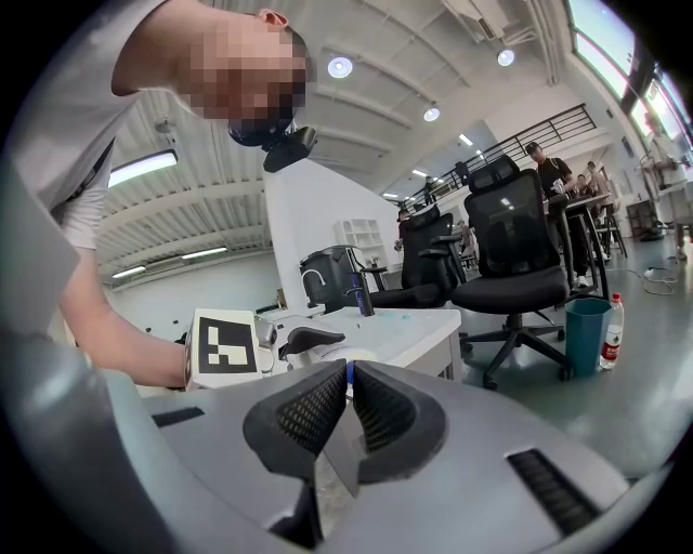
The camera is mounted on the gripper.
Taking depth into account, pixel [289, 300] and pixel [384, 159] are 7.68 m apart.
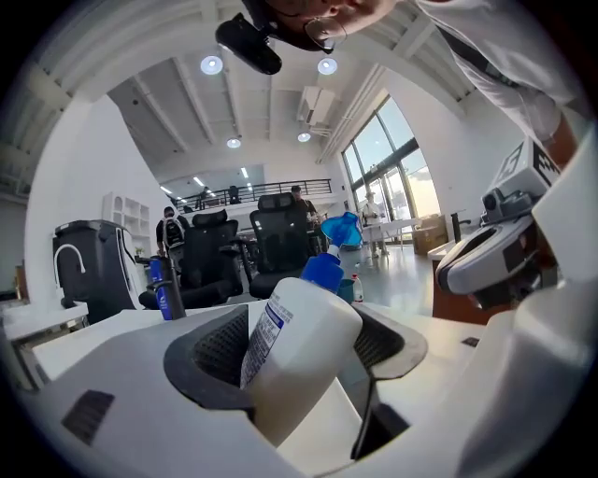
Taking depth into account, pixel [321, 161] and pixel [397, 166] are 4.24 m apart.
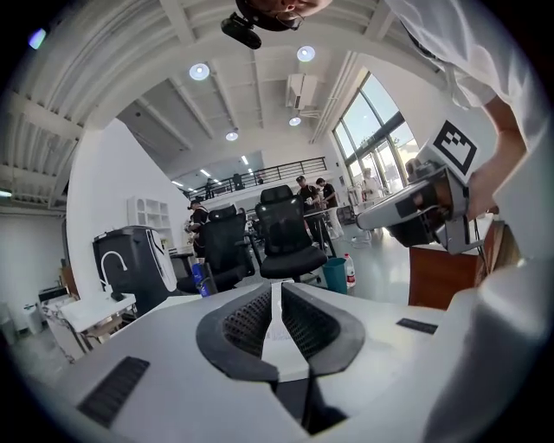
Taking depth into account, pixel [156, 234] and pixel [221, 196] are 5.24 m apart.
